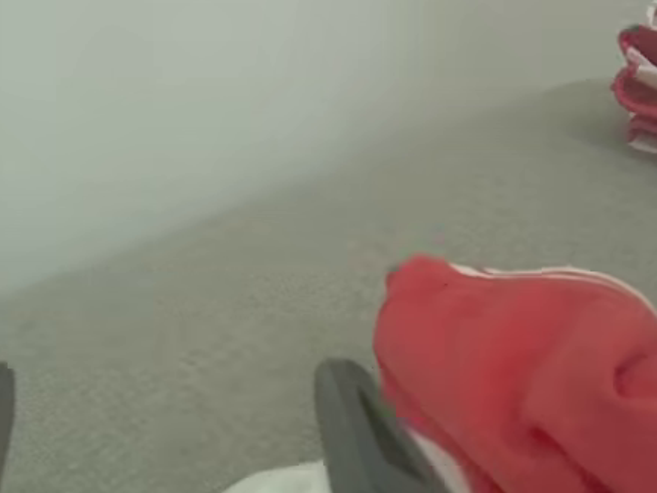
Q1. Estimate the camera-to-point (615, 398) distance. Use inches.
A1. Around 5.5 inches.

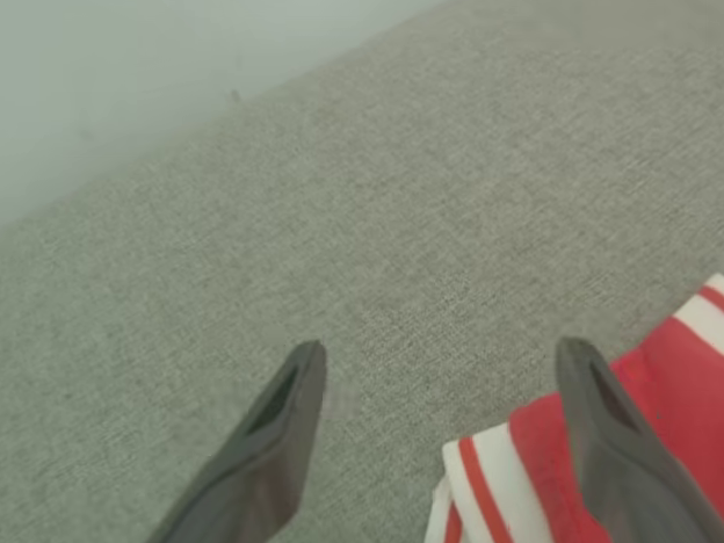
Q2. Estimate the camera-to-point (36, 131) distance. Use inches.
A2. Around 13.3 inches.

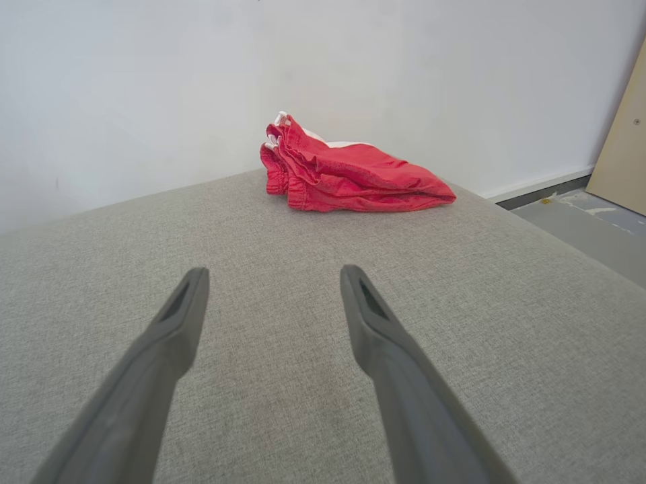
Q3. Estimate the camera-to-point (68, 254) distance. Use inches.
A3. Around 10.7 inches.

